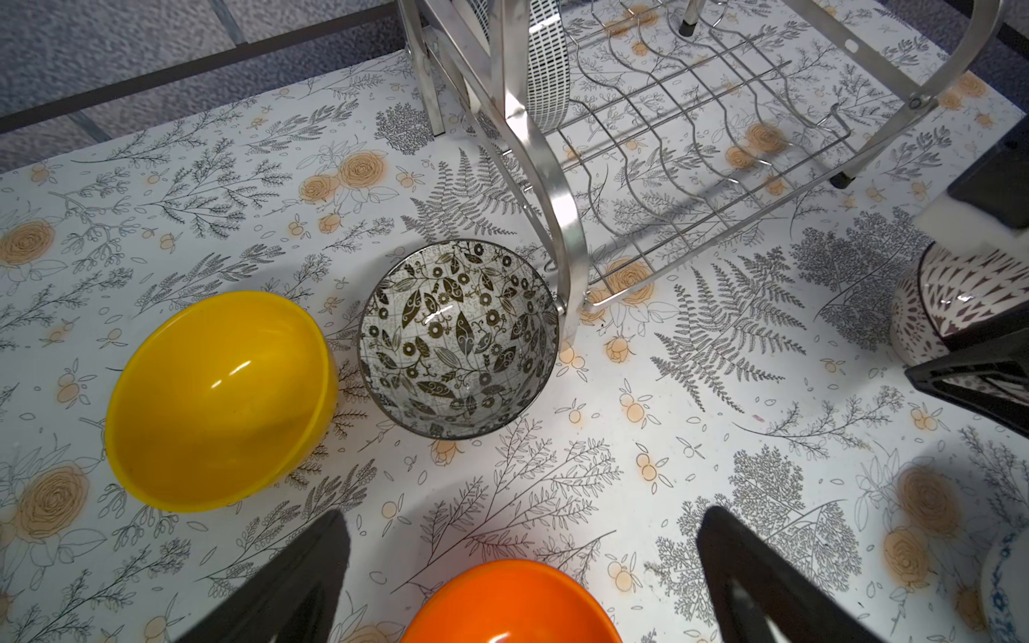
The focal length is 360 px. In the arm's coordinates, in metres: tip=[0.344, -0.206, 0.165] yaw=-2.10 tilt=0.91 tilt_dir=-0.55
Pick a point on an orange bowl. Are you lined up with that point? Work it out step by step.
Orange bowl: pixel (512, 601)
Going straight down, the gripper lands at: (513, 510)
Gap right in the picture ≈ 0.000 m
Gap up in the picture ≈ -0.039 m
Picture right, in the arm's axes = (cos(yaw), sin(yaw)) = (cos(-2.10), sin(-2.10)) = (-0.505, -0.863)
Picture up, in the arm's axes = (-sin(yaw), cos(yaw)) = (0.863, -0.505)
Move = gap right × picture right + gap up × picture up = 0.000 × (-0.505, -0.863) + (-0.039) × (0.863, -0.505) = (-0.034, 0.020) m
Target = tip + move = (0.344, -0.206) + (-0.034, 0.020) = (0.310, -0.186) m
Length of the move = √((-0.034)² + 0.020²) = 0.039 m
Lined up (within 0.02 m)? 0.039 ≥ 0.02, so no
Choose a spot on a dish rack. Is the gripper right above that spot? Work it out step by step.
Dish rack: pixel (623, 179)
Going straight down, the gripper lands at: (513, 510)
Gap right in the picture ≈ 0.100 m
Gap up in the picture ≈ 0.258 m
Picture right, in the arm's axes = (cos(yaw), sin(yaw)) = (cos(-2.10), sin(-2.10)) = (-0.505, -0.863)
Picture up, in the arm's axes = (-sin(yaw), cos(yaw)) = (0.863, -0.505)
Move = gap right × picture right + gap up × picture up = 0.100 × (-0.505, -0.863) + 0.258 × (0.863, -0.505) = (0.172, -0.217) m
Target = tip + move = (0.344, -0.206) + (0.172, -0.217) = (0.516, -0.423) m
Length of the move = √(0.172² + (-0.217)²) = 0.277 m
Lined up (within 0.02 m)? 0.277 ≥ 0.02, so no
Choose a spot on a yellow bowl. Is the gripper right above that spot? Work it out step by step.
Yellow bowl: pixel (223, 400)
Going straight down, the gripper lands at: (513, 510)
Gap right in the picture ≈ -0.185 m
Gap up in the picture ≈ 0.060 m
Picture right, in the arm's axes = (cos(yaw), sin(yaw)) = (cos(-2.10), sin(-2.10)) = (-0.505, -0.863)
Picture up, in the arm's axes = (-sin(yaw), cos(yaw)) = (0.863, -0.505)
Move = gap right × picture right + gap up × picture up = -0.185 × (-0.505, -0.863) + 0.060 × (0.863, -0.505) = (0.145, 0.129) m
Target = tip + move = (0.344, -0.206) + (0.145, 0.129) = (0.489, -0.077) m
Length of the move = √(0.145² + 0.129²) = 0.194 m
Lined up (within 0.02 m)? 0.194 ≥ 0.02, so no
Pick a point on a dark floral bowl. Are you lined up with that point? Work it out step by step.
Dark floral bowl: pixel (459, 324)
Going straight down, the gripper lands at: (513, 510)
Gap right in the picture ≈ -0.040 m
Gap up in the picture ≈ 0.114 m
Picture right, in the arm's axes = (cos(yaw), sin(yaw)) = (cos(-2.10), sin(-2.10)) = (-0.505, -0.863)
Picture up, in the arm's axes = (-sin(yaw), cos(yaw)) = (0.863, -0.505)
Move = gap right × picture right + gap up × picture up = -0.040 × (-0.505, -0.863) + 0.114 × (0.863, -0.505) = (0.119, -0.023) m
Target = tip + move = (0.344, -0.206) + (0.119, -0.023) = (0.463, -0.229) m
Length of the move = √(0.119² + (-0.023)²) = 0.121 m
Lined up (within 0.02 m)? 0.121 ≥ 0.02, so no
